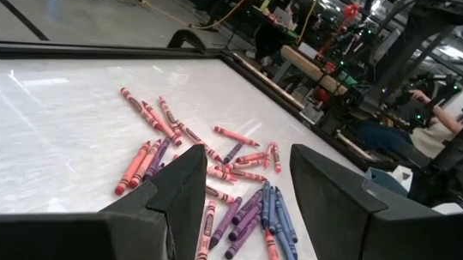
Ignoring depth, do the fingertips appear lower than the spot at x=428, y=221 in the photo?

no

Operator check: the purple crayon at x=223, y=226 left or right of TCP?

left

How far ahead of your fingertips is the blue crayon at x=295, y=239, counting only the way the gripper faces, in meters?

approx. 0.139 meters

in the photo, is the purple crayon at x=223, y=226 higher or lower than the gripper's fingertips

lower

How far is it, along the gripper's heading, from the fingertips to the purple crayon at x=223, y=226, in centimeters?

approx. 12.4 centimeters

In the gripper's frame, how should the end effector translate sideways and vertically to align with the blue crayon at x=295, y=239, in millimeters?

right 69 millimeters / down 183 millimeters

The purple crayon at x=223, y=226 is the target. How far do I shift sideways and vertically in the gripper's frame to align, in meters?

left 0.010 meters / down 0.150 meters

